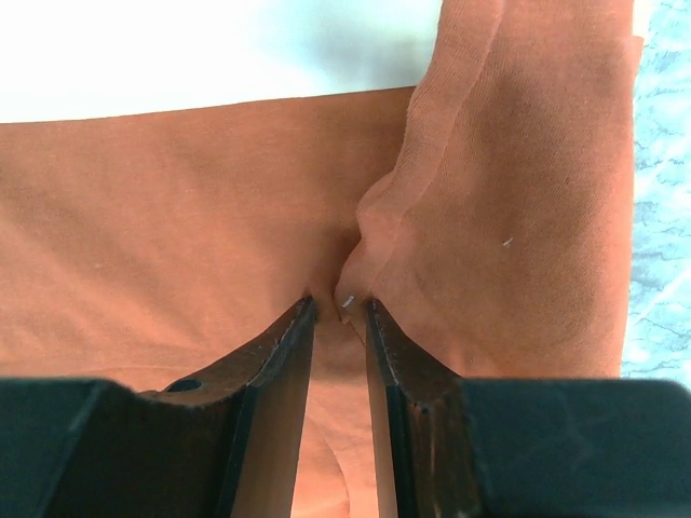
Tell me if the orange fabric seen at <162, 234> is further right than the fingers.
No.

